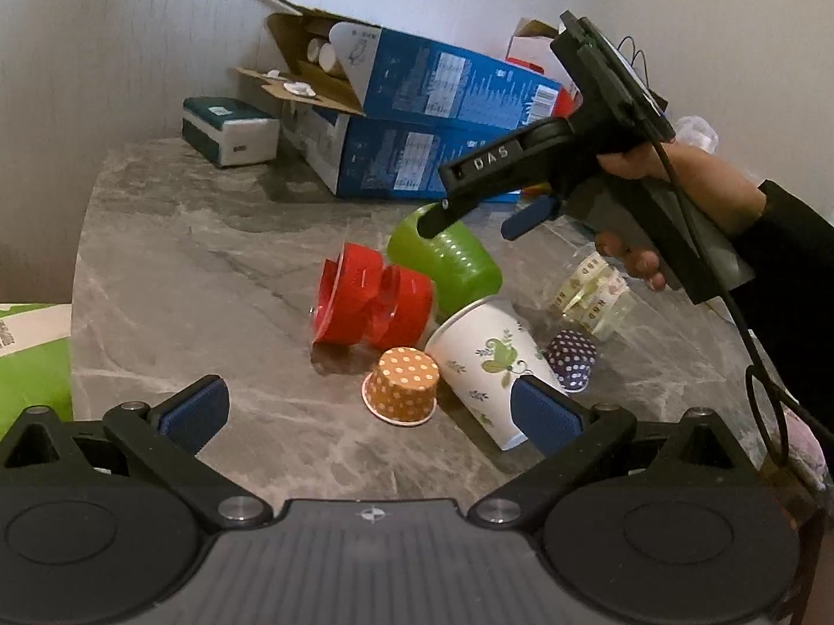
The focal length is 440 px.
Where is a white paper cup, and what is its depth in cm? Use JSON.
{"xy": [480, 348], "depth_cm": 24.5}
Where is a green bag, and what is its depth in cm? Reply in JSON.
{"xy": [18, 348], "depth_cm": 29.2}
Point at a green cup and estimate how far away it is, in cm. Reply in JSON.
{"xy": [464, 274], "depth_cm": 32.6}
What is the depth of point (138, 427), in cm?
8.1
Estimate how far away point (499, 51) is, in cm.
78.5
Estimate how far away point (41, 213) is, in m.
0.543
